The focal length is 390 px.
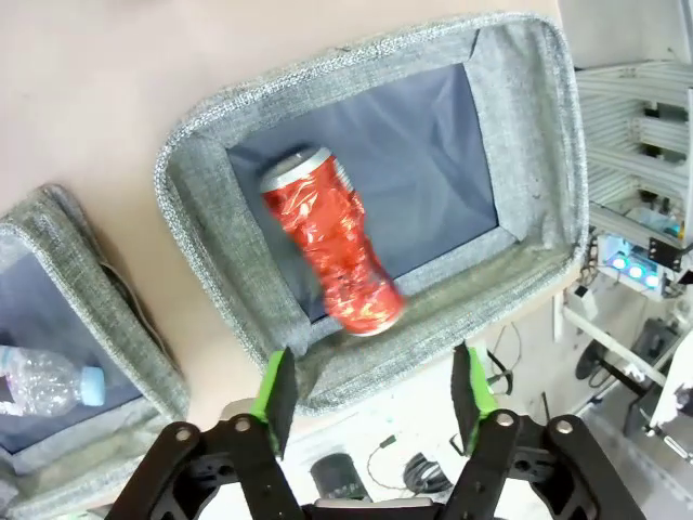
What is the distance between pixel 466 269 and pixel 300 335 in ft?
0.541

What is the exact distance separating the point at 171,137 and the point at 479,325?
255 millimetres

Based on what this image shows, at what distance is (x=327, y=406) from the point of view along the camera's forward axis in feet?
0.914

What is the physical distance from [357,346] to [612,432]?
305.6cm

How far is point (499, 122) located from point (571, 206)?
0.097 m

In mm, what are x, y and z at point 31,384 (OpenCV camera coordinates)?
(-244, 89, 218)

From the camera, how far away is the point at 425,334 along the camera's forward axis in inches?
12.03

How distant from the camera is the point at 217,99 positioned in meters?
0.239

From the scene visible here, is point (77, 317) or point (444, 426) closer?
point (77, 317)

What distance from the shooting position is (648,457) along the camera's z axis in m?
2.000

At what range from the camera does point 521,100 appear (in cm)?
29.5

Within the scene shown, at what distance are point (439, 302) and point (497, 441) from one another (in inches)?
9.76

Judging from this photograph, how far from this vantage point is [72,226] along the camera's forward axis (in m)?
0.205

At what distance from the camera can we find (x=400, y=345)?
1.001ft

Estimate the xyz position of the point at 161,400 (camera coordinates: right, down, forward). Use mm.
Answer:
(-130, 92, 238)

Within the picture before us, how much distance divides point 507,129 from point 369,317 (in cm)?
20.9

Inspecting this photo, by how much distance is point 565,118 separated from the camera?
26.1cm

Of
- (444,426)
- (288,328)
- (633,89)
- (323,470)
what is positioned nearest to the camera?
(288,328)

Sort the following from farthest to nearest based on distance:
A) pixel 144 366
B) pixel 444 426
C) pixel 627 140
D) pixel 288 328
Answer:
pixel 627 140, pixel 444 426, pixel 288 328, pixel 144 366

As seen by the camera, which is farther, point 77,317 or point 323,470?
point 323,470

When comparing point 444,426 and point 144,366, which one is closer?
point 144,366

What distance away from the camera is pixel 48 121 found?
202 millimetres

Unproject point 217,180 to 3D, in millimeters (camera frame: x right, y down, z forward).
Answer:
(-92, -59, 254)
